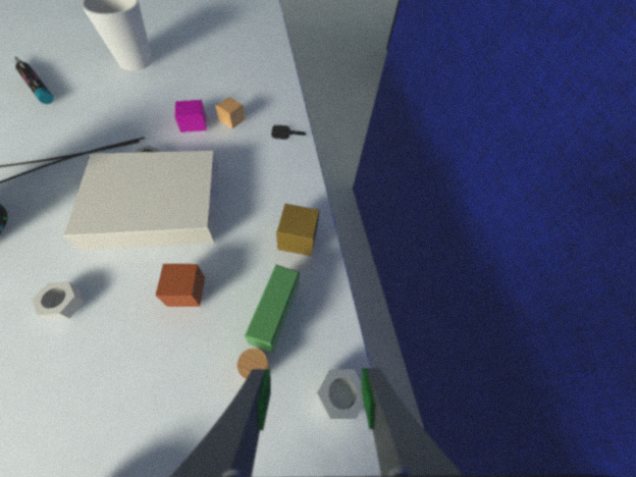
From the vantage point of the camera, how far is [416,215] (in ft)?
2.716

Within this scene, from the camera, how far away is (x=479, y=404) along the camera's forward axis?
2.156 ft

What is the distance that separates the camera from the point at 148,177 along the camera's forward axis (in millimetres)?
364

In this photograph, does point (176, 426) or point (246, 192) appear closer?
point (176, 426)

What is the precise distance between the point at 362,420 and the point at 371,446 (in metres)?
0.021

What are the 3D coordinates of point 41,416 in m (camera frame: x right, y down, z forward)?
(-0.233, 0.149, 0.272)

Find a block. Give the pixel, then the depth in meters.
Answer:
(273, 309), 0.293 meters

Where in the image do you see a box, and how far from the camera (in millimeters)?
(145, 201), 348 millimeters

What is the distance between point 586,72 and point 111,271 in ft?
1.887

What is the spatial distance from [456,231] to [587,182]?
0.946 feet

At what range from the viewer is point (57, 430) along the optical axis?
268 mm

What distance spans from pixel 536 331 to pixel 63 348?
1.973ft

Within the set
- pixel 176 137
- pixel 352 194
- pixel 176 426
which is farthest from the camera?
pixel 352 194

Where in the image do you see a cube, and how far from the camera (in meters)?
[297, 229], 0.335 meters

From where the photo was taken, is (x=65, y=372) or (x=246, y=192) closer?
(x=65, y=372)

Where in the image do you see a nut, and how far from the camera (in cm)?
[355,387], 28.2 cm

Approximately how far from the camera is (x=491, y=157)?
53.2cm

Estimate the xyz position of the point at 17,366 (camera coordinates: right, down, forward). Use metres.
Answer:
(-0.269, 0.114, 0.289)

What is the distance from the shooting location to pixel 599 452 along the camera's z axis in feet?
1.344

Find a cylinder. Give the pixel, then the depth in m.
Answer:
(252, 361), 0.282 m

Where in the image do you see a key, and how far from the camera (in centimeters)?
(284,131), 45.7 centimeters

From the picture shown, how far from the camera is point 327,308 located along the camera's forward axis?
0.335 meters

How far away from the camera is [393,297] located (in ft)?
3.479
